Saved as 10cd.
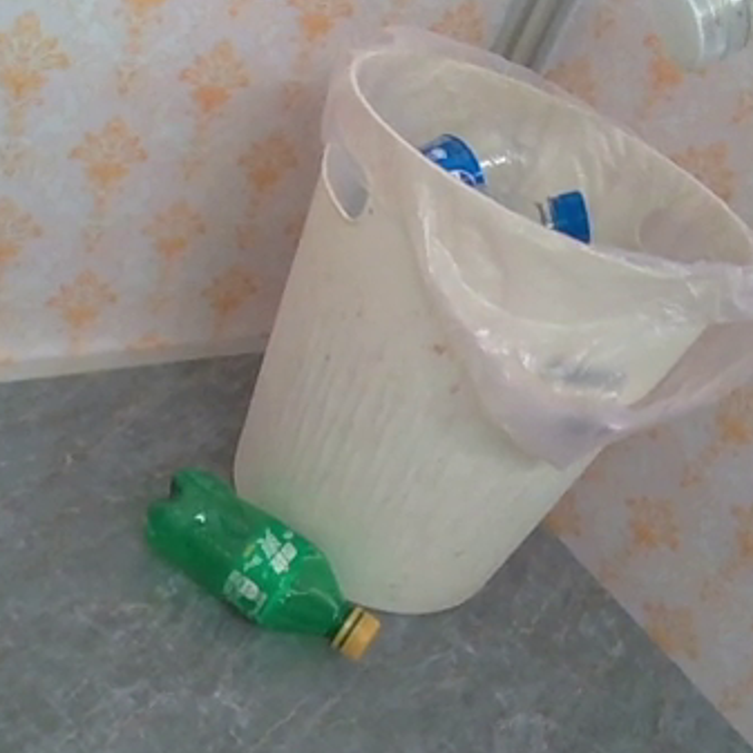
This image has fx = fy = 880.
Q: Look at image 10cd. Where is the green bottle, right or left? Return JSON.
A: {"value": "left"}
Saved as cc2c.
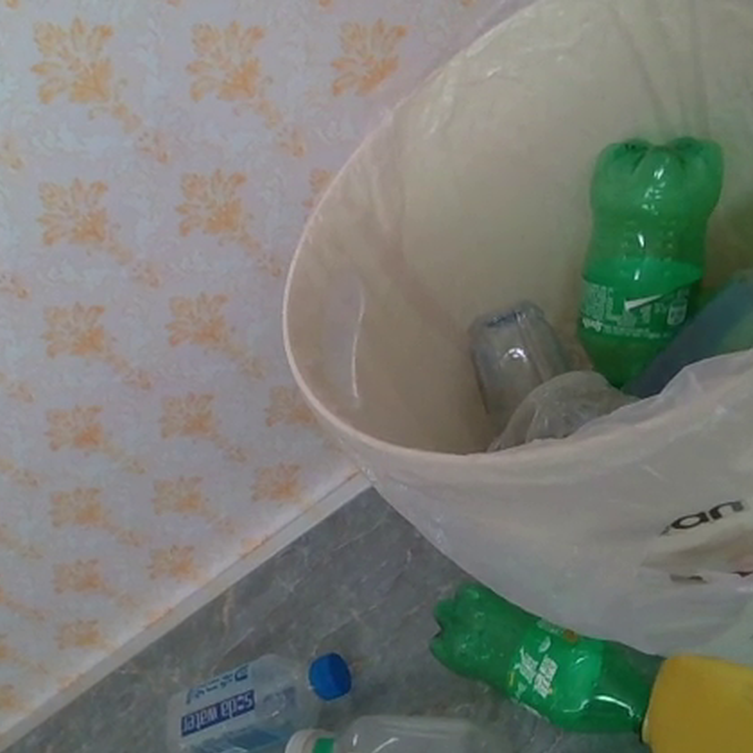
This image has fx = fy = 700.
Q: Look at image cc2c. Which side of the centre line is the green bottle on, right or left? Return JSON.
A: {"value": "right"}
